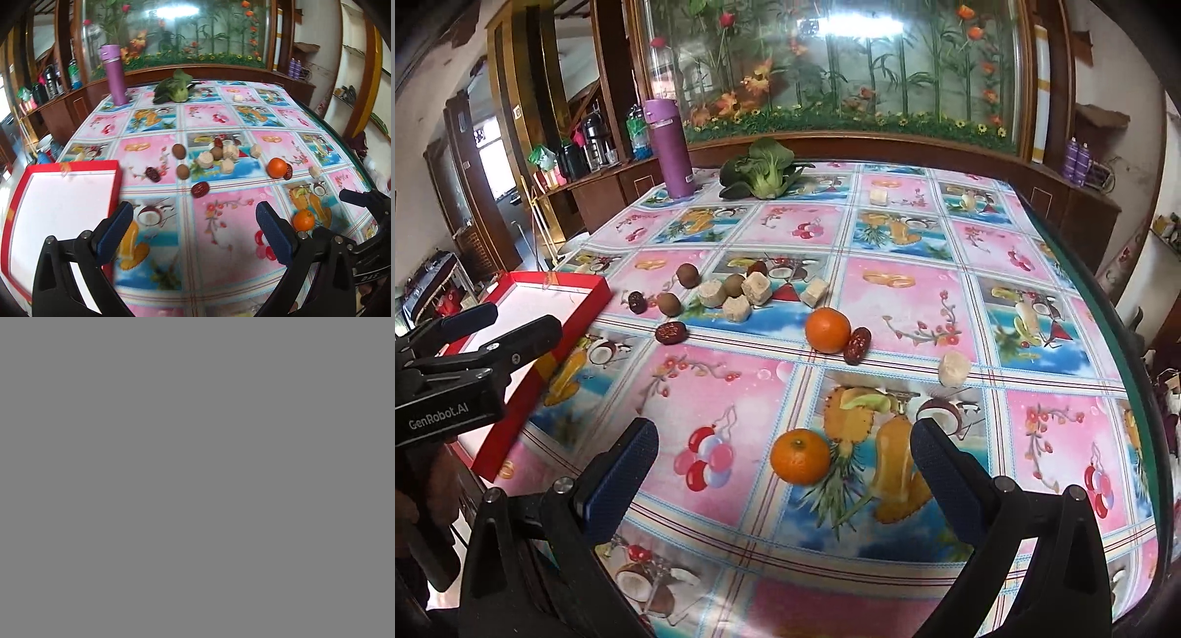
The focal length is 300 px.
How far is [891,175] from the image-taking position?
493 millimetres

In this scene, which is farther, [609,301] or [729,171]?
[729,171]

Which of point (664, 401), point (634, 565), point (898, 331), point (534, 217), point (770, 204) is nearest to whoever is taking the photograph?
point (634, 565)

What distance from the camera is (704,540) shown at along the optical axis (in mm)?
136

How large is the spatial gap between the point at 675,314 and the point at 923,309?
0.23m

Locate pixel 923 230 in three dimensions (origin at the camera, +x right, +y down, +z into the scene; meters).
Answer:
(0.186, -0.136, 0.360)

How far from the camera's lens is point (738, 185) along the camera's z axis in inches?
18.25

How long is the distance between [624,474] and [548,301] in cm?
37.7

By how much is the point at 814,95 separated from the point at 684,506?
57.61 inches

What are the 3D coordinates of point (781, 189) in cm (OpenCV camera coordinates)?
(-0.4, -23.7, 46.5)

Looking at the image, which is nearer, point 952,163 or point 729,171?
point 729,171

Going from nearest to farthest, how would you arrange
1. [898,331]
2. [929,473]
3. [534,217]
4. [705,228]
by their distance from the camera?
[929,473] → [898,331] → [705,228] → [534,217]

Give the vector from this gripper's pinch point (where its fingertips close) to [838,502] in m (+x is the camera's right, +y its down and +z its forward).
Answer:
(0.029, 0.059, 0.019)

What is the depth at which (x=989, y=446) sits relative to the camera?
0.15 meters

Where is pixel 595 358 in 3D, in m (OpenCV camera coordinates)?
(-0.180, 0.026, 0.248)

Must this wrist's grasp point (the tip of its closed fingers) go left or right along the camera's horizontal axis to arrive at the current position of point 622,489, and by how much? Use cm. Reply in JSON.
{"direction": "left", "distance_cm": 5.1}

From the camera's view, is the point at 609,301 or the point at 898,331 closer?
the point at 898,331

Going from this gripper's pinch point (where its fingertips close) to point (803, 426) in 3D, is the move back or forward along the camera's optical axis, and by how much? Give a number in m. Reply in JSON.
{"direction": "forward", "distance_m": 0.058}

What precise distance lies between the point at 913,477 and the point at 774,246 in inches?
11.23

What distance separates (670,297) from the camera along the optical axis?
0.27 metres

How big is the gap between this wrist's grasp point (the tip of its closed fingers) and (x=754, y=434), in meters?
0.07

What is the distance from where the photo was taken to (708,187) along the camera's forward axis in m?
0.57

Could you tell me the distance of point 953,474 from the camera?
7.2 cm

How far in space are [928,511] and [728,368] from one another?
172 millimetres

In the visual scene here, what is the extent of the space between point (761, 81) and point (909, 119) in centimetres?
66.7

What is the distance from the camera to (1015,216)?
0.39 meters

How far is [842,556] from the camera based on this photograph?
124 mm
